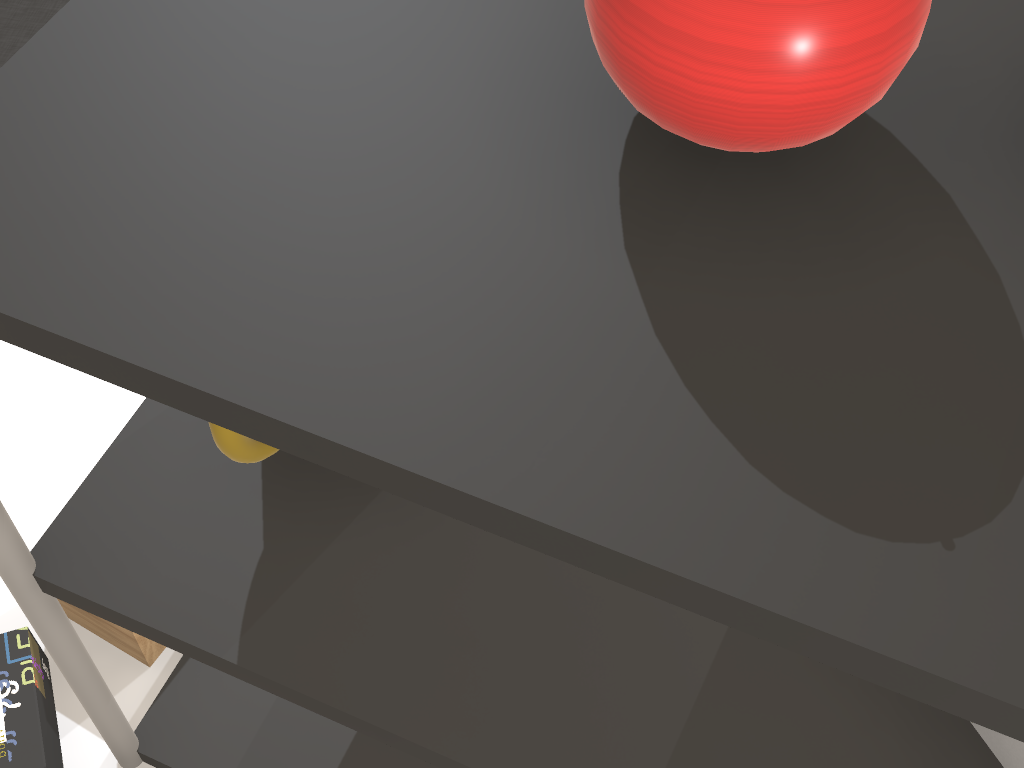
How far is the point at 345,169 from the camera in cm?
33.2

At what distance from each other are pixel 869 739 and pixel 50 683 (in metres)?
0.38

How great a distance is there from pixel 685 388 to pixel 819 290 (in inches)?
1.76

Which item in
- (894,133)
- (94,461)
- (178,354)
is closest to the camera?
(178,354)

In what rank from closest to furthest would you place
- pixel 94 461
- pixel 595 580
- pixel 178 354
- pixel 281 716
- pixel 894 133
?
pixel 178 354 → pixel 894 133 → pixel 595 580 → pixel 281 716 → pixel 94 461

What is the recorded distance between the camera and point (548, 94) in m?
0.35

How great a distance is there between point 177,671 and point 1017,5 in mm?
442

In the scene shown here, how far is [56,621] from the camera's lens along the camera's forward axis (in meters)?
0.47

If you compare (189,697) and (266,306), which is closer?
(266,306)

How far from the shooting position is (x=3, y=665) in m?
0.57

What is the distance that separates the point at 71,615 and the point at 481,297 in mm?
393

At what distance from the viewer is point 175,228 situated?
1.047ft

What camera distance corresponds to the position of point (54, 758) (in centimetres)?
56.8

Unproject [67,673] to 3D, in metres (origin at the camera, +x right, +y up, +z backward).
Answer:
(-0.170, -0.111, -0.501)

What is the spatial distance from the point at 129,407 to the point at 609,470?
477 mm

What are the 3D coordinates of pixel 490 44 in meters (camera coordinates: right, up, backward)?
(-0.006, 0.094, -0.361)

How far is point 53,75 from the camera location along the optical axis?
13.84 inches

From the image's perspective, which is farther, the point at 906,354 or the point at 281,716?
the point at 281,716

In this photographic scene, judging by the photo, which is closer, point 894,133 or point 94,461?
point 894,133

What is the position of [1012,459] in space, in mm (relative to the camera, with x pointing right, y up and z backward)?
(108, -16, -282)

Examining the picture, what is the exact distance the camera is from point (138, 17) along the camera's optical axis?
36.6cm

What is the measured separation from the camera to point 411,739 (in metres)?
0.41

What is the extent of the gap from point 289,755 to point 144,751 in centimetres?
6.4
